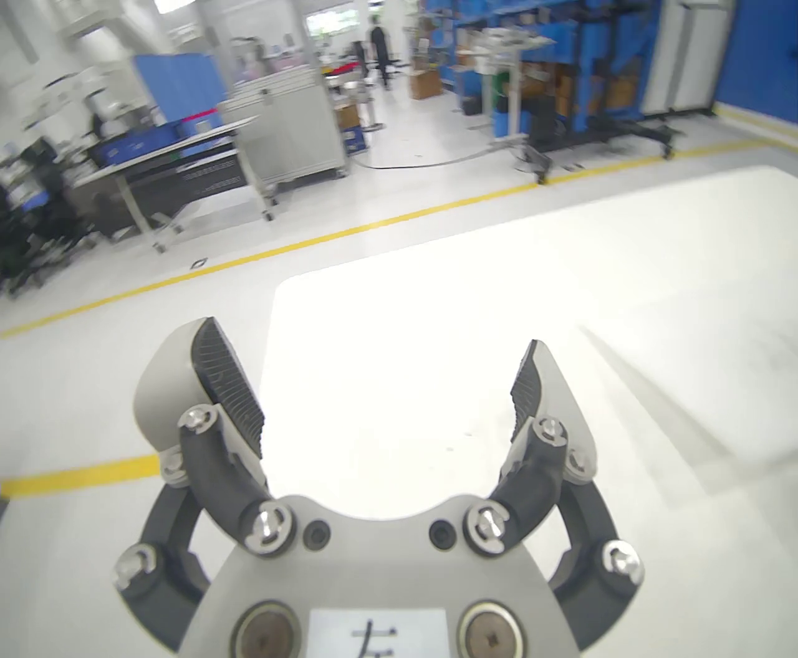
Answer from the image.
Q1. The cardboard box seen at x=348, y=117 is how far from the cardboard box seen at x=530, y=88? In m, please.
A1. 1.848

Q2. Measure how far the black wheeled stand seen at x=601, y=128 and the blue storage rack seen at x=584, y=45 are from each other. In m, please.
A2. 0.590

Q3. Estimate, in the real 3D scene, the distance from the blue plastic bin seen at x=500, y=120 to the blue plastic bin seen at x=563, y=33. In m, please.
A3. 0.784

